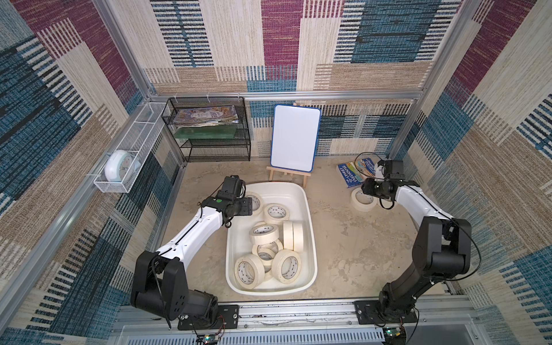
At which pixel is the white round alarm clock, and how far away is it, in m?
(120, 166), 0.634 m
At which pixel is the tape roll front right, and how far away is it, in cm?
(286, 265), 84.8 cm
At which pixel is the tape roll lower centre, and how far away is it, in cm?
(267, 251), 85.5 cm
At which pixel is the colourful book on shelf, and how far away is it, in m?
(188, 116), 0.857 m
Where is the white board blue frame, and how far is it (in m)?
(295, 133), 1.013 m
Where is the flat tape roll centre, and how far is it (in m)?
(264, 233), 0.815 m
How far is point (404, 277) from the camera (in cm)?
60.9
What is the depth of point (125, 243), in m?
0.805
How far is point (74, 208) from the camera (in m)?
0.573
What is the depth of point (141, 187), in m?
0.900
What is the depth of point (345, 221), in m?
0.982
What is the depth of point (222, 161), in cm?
126.2
